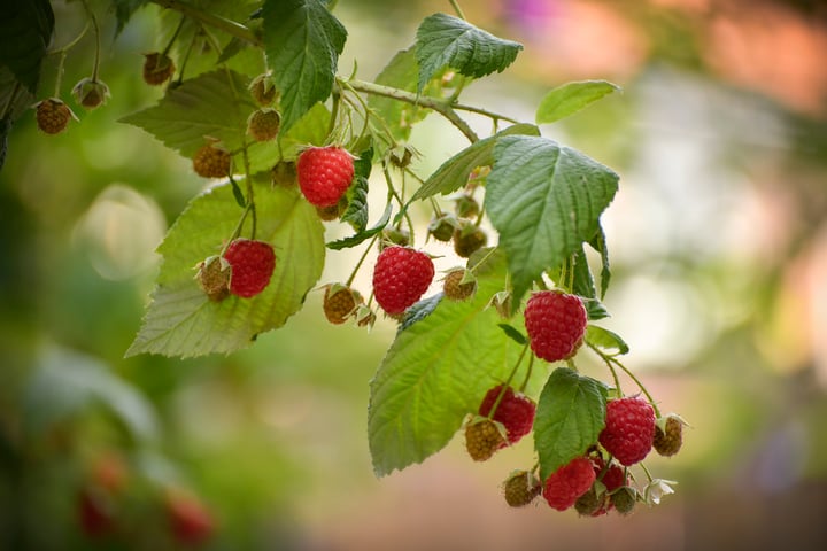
Query: I'm trying to tell which is farther from the camera, the raspberry seen at (555, 324) or the spot at (227, 5).
Result: the spot at (227, 5)
Query: Let me know the depth of the green leaf seen at (439, 375). Measure in mm.
Result: 462 mm
Query: How far is the spot at (246, 239) from where the picture was taken in mm?
Result: 456 mm
Query: Depth reading at the spot at (284, 39) in mm?
Result: 407 mm
Query: I need to know if the spot at (585, 424) is closer than 600 mm to the camera. Yes or no?
Result: yes
Query: Roughly how far is the green leaf seen at (439, 375) from the raspberry seen at (555, 324) in the actual scene in mm?
Result: 70 mm
